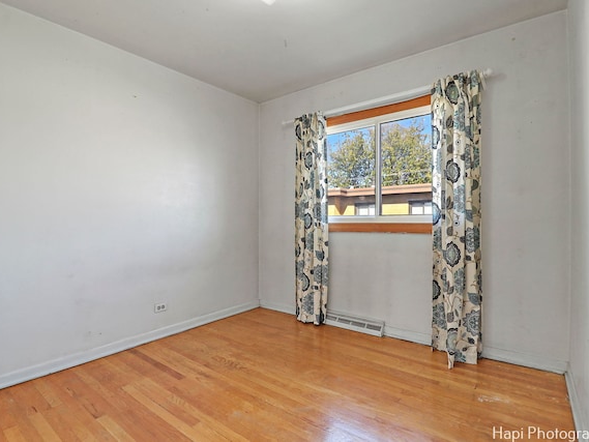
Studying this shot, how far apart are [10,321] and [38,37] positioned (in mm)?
1962

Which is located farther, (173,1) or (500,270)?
(500,270)

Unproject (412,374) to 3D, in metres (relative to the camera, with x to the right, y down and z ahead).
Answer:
(0.82, 1.06, 2.25)

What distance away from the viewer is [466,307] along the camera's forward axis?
2.46 meters

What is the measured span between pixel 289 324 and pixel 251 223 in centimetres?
128

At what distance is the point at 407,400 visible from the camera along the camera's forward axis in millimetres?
1934

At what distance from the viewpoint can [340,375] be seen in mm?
2243

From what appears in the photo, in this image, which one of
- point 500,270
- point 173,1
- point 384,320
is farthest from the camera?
point 384,320

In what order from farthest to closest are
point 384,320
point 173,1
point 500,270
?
point 384,320 > point 500,270 > point 173,1

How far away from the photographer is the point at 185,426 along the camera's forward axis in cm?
167

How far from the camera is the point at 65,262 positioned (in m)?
2.31

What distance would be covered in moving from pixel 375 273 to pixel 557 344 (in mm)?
1366

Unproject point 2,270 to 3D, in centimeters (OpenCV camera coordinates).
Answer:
(-192, 33, 204)

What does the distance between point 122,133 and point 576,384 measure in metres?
3.57

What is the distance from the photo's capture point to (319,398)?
1955mm

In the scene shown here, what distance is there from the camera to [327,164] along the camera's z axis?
3.33 m

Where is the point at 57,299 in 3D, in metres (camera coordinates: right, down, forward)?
(-1.73, 0.57, 2.28)

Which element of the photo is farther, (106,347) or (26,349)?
(106,347)

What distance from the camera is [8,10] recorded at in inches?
81.3

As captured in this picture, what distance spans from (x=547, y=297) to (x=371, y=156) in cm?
177

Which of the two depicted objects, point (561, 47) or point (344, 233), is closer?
point (561, 47)

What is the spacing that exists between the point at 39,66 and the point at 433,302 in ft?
11.2

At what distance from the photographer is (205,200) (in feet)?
11.0
